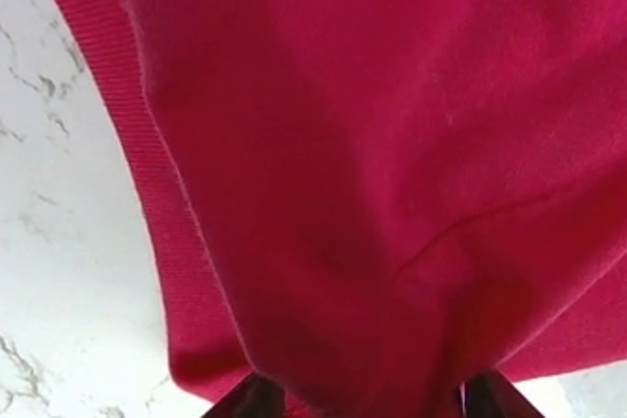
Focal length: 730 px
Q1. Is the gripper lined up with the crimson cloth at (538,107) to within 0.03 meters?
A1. no

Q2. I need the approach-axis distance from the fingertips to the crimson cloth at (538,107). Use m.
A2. 0.018

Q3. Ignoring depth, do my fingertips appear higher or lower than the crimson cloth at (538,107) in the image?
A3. lower

